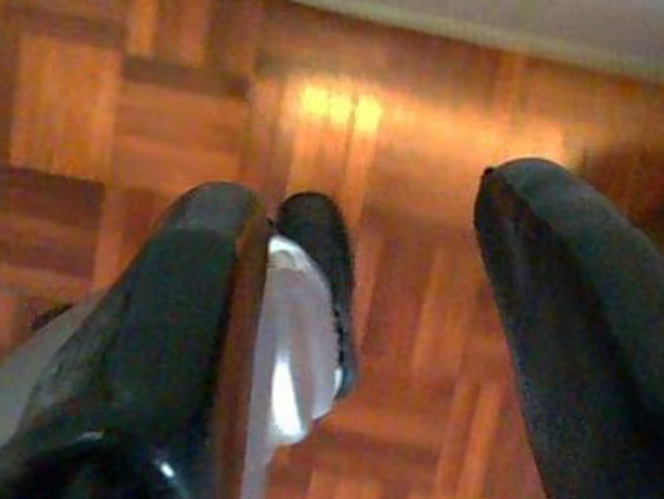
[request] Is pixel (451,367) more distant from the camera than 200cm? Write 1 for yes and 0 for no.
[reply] 0
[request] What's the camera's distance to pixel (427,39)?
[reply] Roughly 62.6cm.
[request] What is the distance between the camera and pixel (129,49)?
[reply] Estimated at 65.5cm.
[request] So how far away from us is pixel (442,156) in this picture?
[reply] Roughly 64.3cm from the viewpoint.
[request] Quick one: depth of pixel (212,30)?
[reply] Maybe 64.4cm.
